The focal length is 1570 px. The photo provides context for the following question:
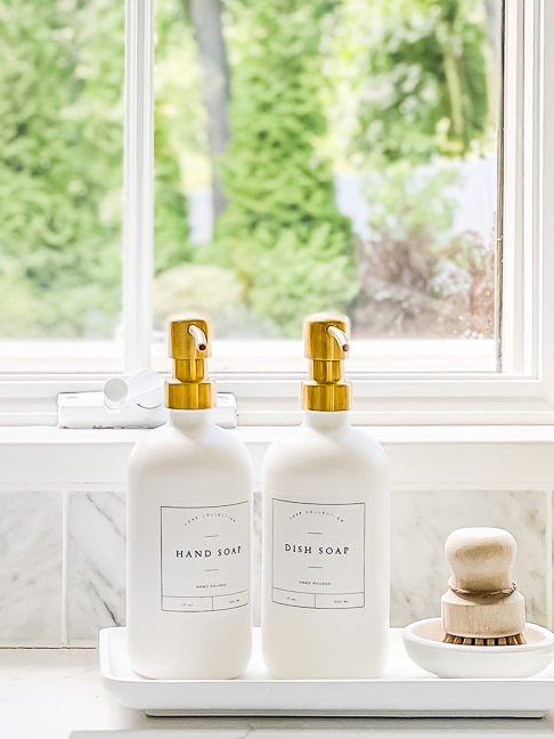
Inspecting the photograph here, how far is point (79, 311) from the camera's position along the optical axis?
1.44m

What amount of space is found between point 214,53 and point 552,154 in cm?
31

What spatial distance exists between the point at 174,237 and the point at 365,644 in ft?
1.64

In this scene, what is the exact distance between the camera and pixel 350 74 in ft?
4.81

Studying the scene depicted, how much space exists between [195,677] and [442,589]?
31cm

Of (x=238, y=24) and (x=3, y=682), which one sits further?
(x=238, y=24)

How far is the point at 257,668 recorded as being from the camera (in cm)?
111

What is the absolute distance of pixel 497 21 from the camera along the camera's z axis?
1473 mm

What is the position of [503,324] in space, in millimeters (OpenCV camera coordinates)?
(205, -40, 1471)

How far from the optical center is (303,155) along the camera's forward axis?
146 cm

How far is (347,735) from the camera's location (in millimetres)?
1053

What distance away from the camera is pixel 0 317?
144 centimetres

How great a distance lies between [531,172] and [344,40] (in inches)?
8.1

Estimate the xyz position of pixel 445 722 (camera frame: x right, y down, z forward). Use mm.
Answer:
(116, 244, 1085)

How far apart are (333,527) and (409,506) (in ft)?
0.85

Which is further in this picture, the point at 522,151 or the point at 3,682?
the point at 522,151

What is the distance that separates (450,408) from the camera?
143 centimetres

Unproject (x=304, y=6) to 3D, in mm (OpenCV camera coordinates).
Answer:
(23, -326, 1460)

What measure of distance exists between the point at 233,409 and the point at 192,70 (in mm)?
355

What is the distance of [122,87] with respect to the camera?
1.45 m

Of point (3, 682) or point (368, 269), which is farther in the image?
point (368, 269)
